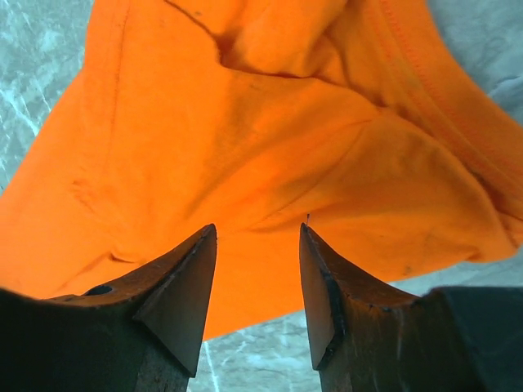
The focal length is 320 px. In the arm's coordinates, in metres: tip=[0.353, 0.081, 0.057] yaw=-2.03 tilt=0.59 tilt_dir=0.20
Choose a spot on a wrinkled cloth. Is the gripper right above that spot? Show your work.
Wrinkled cloth: pixel (245, 139)
Where the gripper would land: (281, 205)
Error right in the image ≈ -0.018 m
Error up in the image ≈ 0.037 m
Image right, in the arm's axes = (cos(yaw), sin(yaw)) = (cos(-2.03), sin(-2.03)) = (-0.443, -0.896)
Image up, in the arm's axes = (-sin(yaw), cos(yaw)) = (0.896, -0.443)
Move = error right · image right + error up · image up = -0.018 · (-0.443, -0.896) + 0.037 · (0.896, -0.443) = (0.041, 0.000) m
Target = tip + move = (0.353, 0.081) + (0.041, 0.000) = (0.394, 0.081) m
Distance to move = √(0.041² + 0.000²) = 0.041 m
Lined up (within 0.02 m)? 0.041 ≥ 0.02, so no
